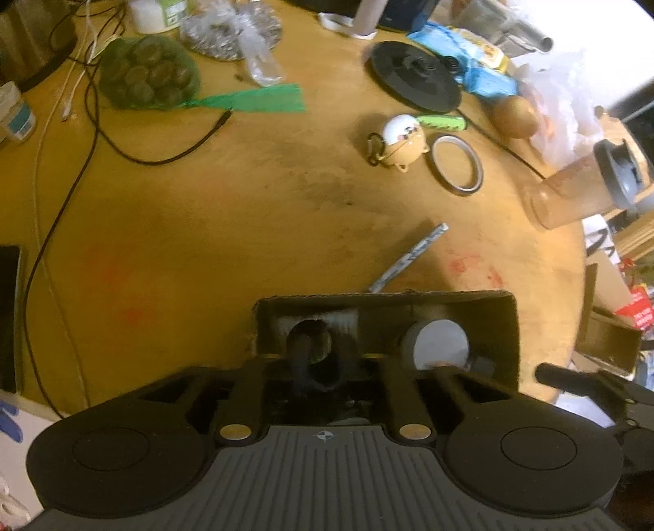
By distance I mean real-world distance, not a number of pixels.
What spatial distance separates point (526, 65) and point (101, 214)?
653 millimetres

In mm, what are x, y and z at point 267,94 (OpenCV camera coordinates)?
(-62, -194, 279)

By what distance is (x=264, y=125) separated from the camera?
0.896ft

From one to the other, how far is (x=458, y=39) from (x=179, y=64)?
0.428 m

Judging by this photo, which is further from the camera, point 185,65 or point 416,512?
point 185,65

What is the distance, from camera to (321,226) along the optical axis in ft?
0.884

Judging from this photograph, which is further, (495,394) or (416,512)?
(495,394)

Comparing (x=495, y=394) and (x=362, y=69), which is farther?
(x=362, y=69)

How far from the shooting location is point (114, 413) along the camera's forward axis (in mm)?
57

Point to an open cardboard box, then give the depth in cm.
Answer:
(512,326), 23.0 cm

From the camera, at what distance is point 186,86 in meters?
0.239

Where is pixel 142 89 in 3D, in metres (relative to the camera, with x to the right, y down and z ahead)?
(-0.181, -0.185, 0.219)

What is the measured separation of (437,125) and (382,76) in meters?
0.090

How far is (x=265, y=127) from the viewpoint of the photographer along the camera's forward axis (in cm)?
27.3

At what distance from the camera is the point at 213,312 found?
0.234 meters

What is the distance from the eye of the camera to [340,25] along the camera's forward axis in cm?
32.2

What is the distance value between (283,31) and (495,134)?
33.6 cm

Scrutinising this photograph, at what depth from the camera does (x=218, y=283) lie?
238 millimetres
